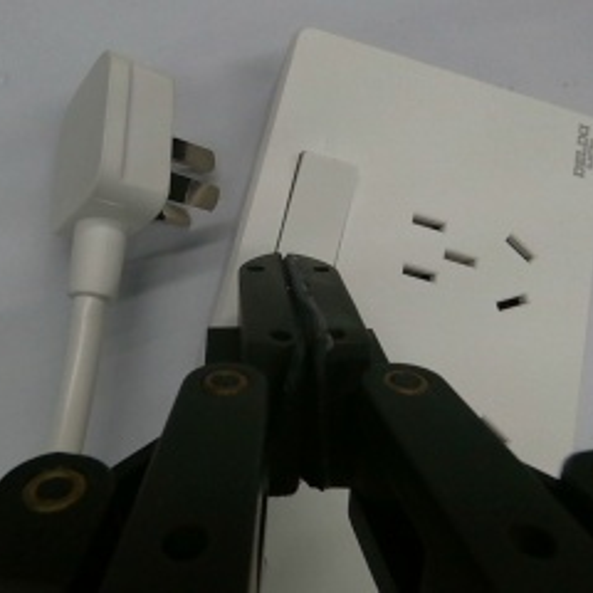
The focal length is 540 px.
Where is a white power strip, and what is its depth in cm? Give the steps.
Location: (431, 174)
Edges: (250, 191), (586, 300)
Size in pixels = sqrt((586 - 250)^2 + (300 - 191)^2) = 353 px
True size ≈ 8.5 cm
Distance from the camera = focal length * true size / size in pixels = 540 * 8.5 / 353 = 13.0 cm
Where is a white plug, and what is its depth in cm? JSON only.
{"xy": [122, 189], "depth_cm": 11.0}
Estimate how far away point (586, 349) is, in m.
0.153
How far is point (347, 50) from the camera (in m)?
0.134
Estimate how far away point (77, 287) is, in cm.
11.4
